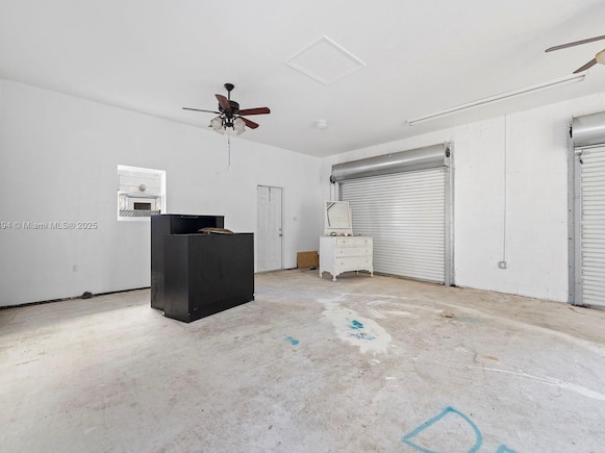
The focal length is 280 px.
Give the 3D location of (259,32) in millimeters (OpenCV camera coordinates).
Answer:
(-420, -1883, 2672)

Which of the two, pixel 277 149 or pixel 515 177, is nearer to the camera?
pixel 515 177

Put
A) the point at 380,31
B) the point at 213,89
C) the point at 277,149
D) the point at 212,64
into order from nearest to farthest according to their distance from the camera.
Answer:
the point at 380,31
the point at 212,64
the point at 213,89
the point at 277,149

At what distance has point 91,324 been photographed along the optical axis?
311cm

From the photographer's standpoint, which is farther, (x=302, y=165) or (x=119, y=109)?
(x=302, y=165)

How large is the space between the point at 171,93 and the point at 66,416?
387 cm

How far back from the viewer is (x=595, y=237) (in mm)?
4044

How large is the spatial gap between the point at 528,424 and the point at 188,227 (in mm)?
3797

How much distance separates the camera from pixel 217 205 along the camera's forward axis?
18.9 feet

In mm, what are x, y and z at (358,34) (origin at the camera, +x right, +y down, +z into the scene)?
(544, -1877, 2713)

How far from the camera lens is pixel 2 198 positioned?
3.61 metres

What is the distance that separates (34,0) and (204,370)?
3411mm

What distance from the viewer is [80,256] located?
4.19 meters

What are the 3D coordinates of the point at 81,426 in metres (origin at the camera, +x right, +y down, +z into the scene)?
(-1.25, 1.13, 1.54)

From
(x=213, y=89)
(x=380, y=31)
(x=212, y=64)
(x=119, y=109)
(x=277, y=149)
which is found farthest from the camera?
(x=277, y=149)

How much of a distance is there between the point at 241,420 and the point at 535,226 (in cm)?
513

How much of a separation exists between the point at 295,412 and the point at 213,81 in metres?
3.74

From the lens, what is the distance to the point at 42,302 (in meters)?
3.85

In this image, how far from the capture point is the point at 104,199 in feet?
14.5

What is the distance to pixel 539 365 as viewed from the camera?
230 centimetres

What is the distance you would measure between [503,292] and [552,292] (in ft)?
2.08

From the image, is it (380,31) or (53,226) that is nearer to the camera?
(380,31)

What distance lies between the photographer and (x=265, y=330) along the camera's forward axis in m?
2.97
